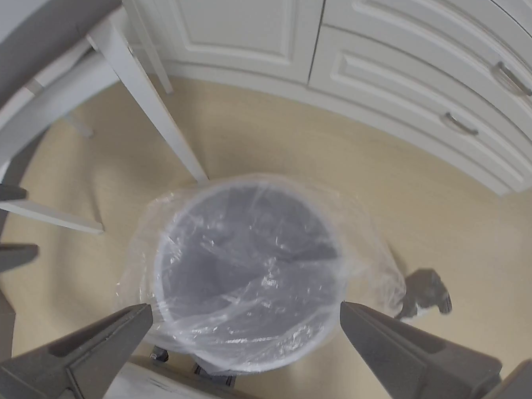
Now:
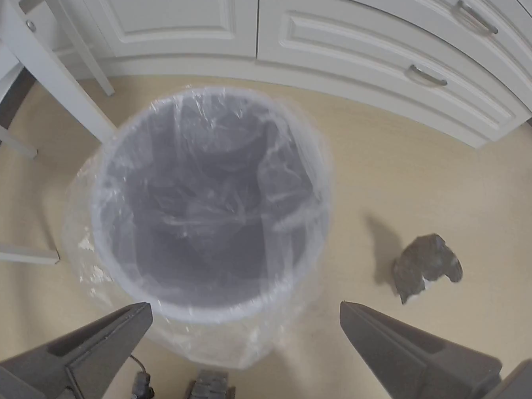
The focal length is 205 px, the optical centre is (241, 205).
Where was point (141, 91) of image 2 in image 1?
[198, 96]
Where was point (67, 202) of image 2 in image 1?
[120, 183]
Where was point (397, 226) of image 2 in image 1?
[406, 255]
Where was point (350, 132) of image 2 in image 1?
[380, 164]
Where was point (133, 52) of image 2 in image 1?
[196, 59]
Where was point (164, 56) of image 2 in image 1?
[224, 68]
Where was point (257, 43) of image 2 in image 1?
[310, 72]
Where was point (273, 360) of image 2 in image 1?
hidden
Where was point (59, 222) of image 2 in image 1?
[109, 199]
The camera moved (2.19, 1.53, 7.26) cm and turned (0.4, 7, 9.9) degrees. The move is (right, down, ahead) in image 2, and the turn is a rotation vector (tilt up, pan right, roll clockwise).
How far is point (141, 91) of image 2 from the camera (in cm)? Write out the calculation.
In image 1: (198, 96)
Lens distortion: too large to triangulate
Depth ≈ 51.6 cm
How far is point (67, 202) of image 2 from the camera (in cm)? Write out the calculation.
In image 1: (120, 183)
Lens distortion: too large to triangulate
Depth ≈ 43.5 cm
